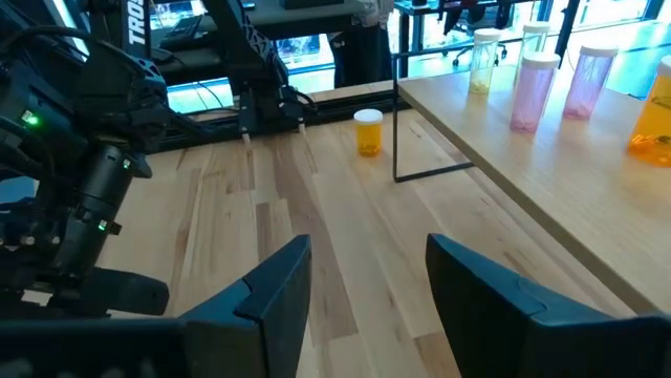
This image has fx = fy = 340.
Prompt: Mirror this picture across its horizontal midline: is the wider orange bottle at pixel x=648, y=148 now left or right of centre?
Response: right

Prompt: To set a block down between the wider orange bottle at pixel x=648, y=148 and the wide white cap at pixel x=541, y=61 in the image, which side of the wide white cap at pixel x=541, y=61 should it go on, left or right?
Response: right

